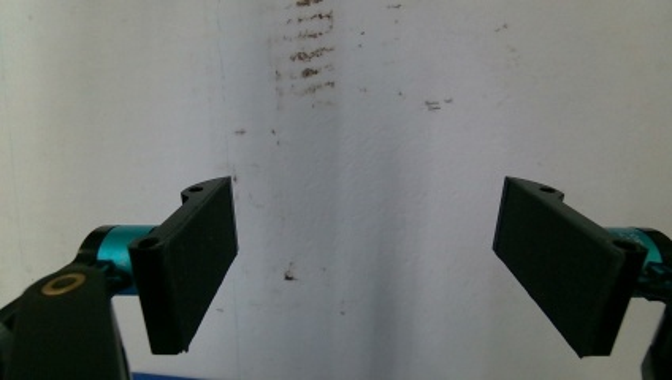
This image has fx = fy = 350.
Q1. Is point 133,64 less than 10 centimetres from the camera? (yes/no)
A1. no

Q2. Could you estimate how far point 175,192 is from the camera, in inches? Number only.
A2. 9.7

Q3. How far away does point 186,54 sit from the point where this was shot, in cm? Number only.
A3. 23.5

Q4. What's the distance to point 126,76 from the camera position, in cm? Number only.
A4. 24.5

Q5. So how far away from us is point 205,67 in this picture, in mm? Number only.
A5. 233

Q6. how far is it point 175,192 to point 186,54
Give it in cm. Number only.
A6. 9.6

